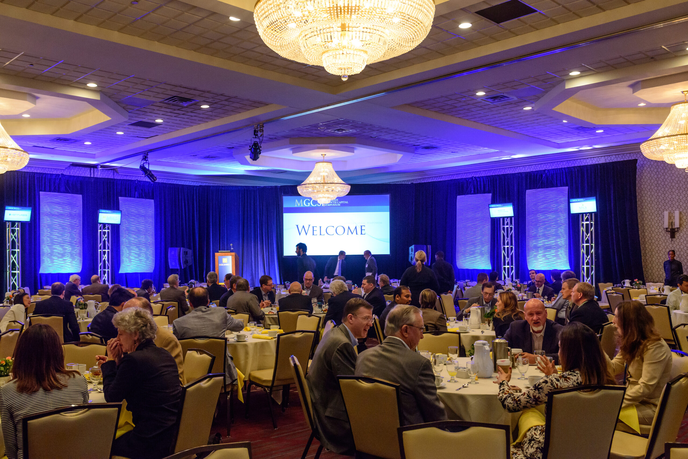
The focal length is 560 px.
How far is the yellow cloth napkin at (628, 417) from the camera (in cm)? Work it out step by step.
Edges: (630, 405), (636, 433)
Real size ≈ 18.6 cm
Size in pixels = √((636 - 630)² + (433 - 405)²) = 29 px
Depth = focal length × real size / size in pixels = 560 × 18.6 / 29 = 359.2 cm
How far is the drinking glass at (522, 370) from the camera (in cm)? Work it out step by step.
Edges: (522, 358), (522, 379)
Real size ≈ 15.1 cm
Size in pixels = 379 - 358 = 21 px
Depth = focal length × real size / size in pixels = 560 × 15.1 / 21 = 402.7 cm
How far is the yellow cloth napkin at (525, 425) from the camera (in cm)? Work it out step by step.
Edges: (513, 443), (545, 420)
Real size ≈ 22.7 cm
Size in pixels = √((545 - 513)² + (443 - 420)²) = 39 px
Depth = focal length × real size / size in pixels = 560 × 22.7 / 39 = 325.9 cm
